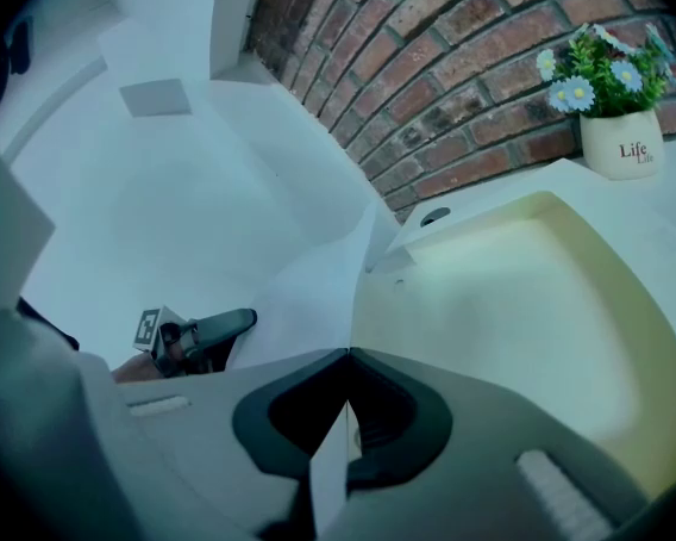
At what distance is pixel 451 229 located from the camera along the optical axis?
20.8cm

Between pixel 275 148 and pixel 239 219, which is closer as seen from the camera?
pixel 275 148

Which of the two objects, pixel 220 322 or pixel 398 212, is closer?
pixel 220 322

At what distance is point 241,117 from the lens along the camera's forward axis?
339 mm

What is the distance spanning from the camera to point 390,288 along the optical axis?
0.27m

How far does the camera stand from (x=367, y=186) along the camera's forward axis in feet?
1.57

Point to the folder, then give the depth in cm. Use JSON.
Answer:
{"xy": [513, 305], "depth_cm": 12.3}

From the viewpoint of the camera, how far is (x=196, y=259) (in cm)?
41.6

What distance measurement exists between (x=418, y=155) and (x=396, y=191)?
0.12 metres

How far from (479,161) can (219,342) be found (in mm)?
497

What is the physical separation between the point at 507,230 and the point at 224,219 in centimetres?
58.3

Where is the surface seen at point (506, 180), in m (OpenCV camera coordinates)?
(0.297, -0.157, 0.222)

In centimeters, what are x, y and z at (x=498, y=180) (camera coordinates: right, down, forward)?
(29.4, -16.4, 23.9)

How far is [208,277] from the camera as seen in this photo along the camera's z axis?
1.401 ft

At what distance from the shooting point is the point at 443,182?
33.2 centimetres

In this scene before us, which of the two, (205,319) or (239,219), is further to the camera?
(239,219)

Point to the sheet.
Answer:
(329, 477)

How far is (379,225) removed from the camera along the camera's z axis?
51.3 cm

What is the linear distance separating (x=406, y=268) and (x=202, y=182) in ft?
1.84
